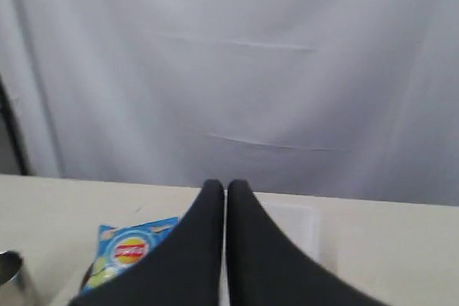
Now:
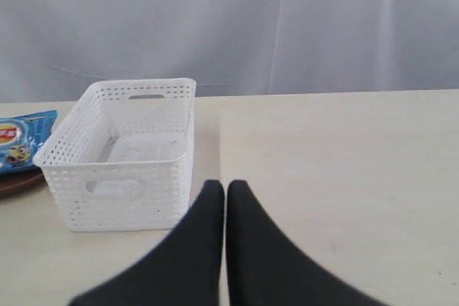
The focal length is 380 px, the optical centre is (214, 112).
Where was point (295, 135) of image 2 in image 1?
[431, 280]
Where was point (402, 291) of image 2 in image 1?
out of view
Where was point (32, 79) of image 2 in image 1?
[152, 132]
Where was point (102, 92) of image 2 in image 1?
hidden
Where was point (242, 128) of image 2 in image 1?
[368, 258]
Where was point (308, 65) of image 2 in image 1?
[437, 141]
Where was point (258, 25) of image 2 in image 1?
[381, 96]
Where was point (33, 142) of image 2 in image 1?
hidden
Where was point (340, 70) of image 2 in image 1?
out of view
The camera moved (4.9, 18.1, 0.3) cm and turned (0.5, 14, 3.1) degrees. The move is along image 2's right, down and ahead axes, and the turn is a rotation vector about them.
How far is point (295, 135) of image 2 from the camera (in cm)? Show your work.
In image 1: (431, 280)
Lens distortion: small
Without the rotation = (431, 280) rotated by (-0.5, -14, -3.1) degrees = (329, 258)
Parallax in y = 258 - 135 = 123 px
Pixels from centre = 258 - 112 = 146 px
Depth = (focal length * move down - pixels from centre * move ahead) / parallax = (380 * 18.1 - 146 * 0.3) / 123 = (6878 - 43.8) / 123 = 6834.2 / 123 = 55.6 cm
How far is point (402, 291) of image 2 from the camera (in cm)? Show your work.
In image 1: out of view, so can't triangulate
Depth by eye: about 32.9 cm
